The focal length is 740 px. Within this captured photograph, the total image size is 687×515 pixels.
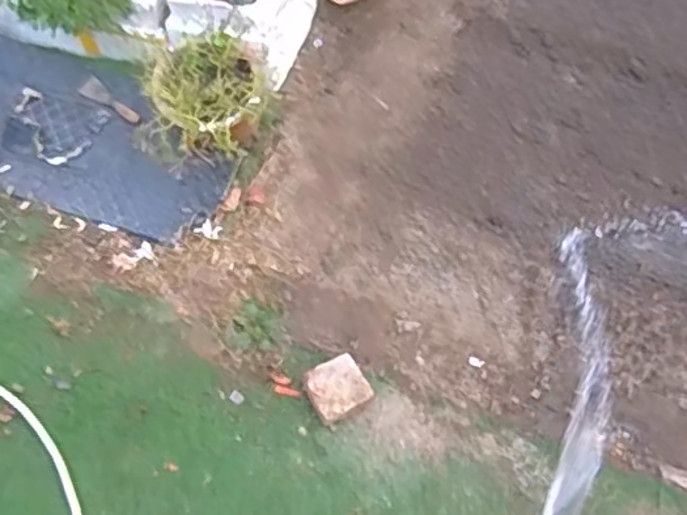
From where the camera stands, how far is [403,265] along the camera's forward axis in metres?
1.705

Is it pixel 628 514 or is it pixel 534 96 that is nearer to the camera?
pixel 628 514

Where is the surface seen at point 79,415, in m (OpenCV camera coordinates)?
(-0.537, 0.321, 1.534)

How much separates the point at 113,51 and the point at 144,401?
3.458 feet

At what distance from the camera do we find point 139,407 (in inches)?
61.03

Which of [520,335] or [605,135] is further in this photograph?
[605,135]

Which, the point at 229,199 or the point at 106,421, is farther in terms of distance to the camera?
the point at 229,199

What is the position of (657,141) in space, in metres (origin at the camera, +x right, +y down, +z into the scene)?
(0.864, -0.319, 1.990)

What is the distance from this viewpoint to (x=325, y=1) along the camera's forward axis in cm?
219.0

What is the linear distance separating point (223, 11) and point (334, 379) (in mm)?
885

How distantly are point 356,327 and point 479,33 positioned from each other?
1046 mm

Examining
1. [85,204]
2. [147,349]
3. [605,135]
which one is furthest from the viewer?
[605,135]

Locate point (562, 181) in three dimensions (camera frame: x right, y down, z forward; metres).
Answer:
(0.571, -0.200, 1.901)

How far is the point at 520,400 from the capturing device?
1.588m

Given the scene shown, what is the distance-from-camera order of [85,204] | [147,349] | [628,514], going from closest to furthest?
[628,514]
[147,349]
[85,204]

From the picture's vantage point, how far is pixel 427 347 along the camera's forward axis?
5.312ft

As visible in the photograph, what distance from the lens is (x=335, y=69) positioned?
2.113 meters

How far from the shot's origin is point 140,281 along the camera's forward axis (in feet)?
5.626

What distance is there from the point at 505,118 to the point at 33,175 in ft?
4.040

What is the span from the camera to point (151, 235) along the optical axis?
5.761ft

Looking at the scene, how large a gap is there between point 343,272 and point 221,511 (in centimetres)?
58.5

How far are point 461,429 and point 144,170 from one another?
96.6 centimetres

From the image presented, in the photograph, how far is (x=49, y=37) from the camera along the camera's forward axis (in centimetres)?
190.4
